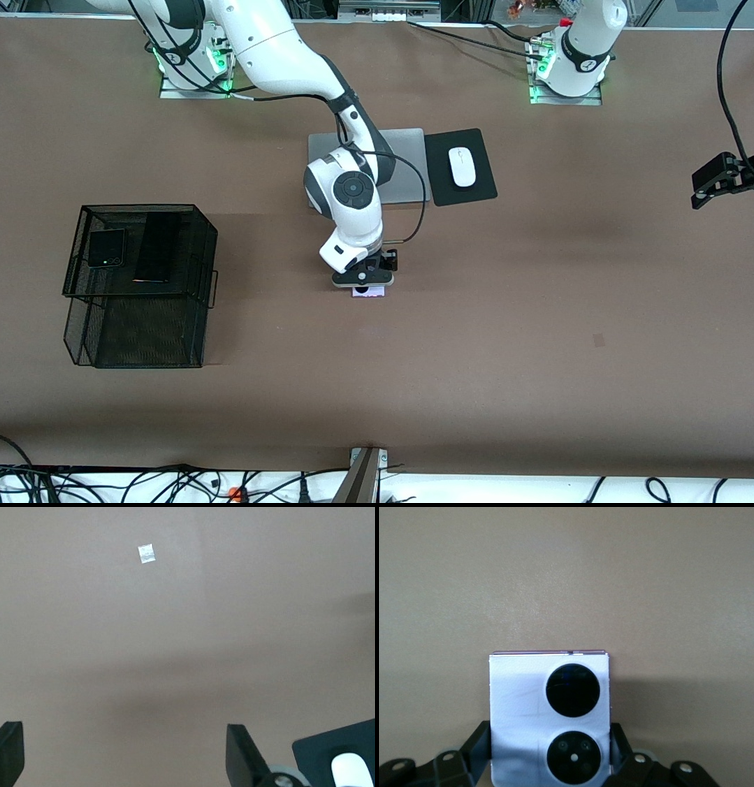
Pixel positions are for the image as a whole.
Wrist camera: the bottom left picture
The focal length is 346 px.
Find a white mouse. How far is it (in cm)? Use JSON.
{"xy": [351, 770], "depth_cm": 57.3}
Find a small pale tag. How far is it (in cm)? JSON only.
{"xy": [145, 554], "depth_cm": 59.2}
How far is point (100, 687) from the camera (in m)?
0.602
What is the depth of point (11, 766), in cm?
13.6
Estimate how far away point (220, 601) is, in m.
0.588
